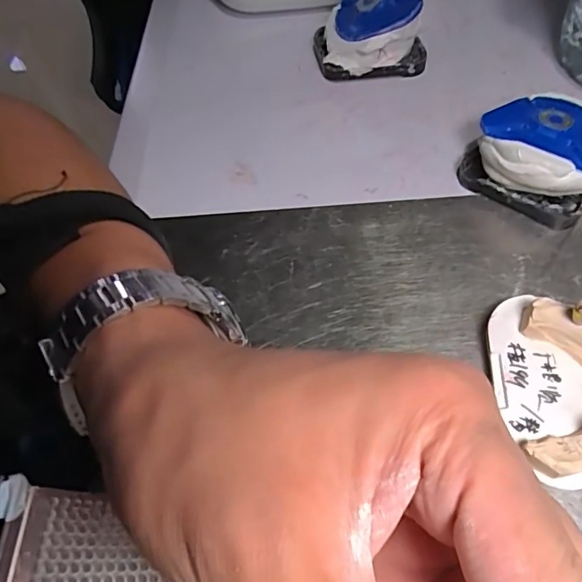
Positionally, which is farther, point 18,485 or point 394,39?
point 394,39

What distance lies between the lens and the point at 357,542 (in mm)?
87

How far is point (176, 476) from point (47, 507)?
0.271 feet

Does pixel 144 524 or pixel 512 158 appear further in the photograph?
pixel 512 158

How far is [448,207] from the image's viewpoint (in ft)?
0.83

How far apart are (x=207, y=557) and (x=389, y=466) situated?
0.116 feet

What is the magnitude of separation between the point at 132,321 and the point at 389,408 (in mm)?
77

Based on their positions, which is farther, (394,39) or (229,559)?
(394,39)

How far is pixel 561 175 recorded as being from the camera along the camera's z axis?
0.22 metres

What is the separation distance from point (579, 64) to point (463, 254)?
0.17m

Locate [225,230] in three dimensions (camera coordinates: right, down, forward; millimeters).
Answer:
(-35, -33, 267)

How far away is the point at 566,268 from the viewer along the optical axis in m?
0.23

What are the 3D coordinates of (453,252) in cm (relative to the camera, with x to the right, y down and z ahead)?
(8.3, -1.9, 23.8)

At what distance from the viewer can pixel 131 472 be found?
0.10 metres

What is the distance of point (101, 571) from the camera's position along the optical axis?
0.15m

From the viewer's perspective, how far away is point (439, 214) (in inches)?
9.88

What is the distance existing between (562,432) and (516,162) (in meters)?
0.13

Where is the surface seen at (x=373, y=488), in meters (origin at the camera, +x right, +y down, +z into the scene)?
(0.016, 0.037, 0.089)

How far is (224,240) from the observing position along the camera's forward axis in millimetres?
262

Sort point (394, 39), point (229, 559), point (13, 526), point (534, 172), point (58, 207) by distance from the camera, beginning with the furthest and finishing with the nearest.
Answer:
point (394, 39) > point (534, 172) > point (58, 207) > point (13, 526) > point (229, 559)

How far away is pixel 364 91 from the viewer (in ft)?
1.03

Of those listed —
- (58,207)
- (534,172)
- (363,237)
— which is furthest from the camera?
(363,237)
